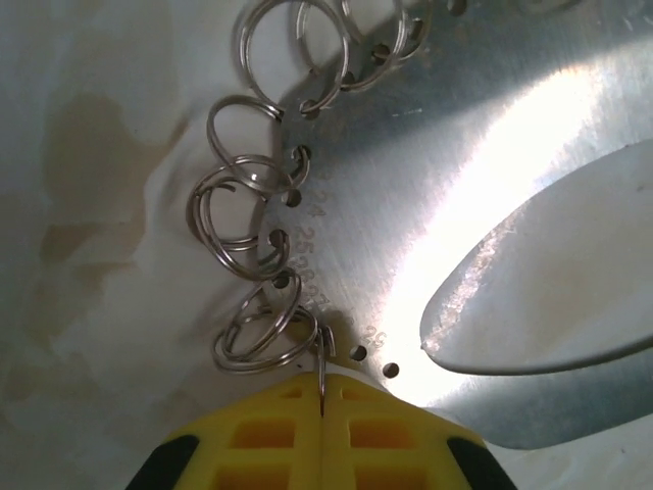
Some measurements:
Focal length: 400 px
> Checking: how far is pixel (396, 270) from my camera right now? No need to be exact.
About 10 centimetres.
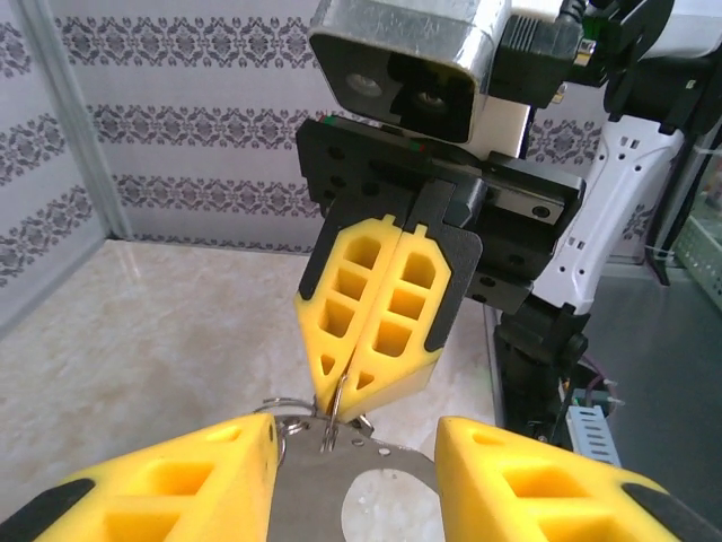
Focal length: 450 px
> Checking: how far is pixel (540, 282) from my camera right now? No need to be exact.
About 47 centimetres.
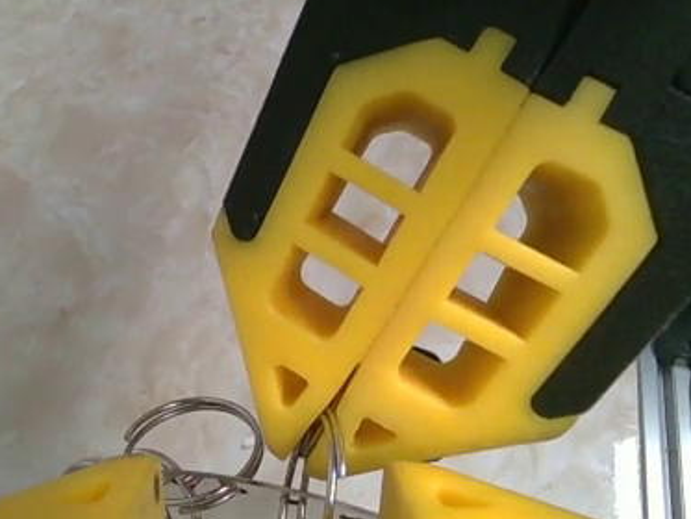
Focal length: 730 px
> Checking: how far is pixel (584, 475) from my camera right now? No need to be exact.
About 42 centimetres.
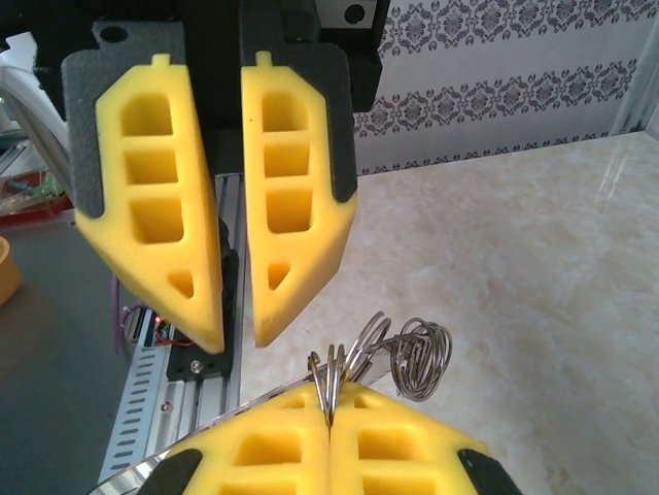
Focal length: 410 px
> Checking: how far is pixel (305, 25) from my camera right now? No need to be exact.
About 10 centimetres.
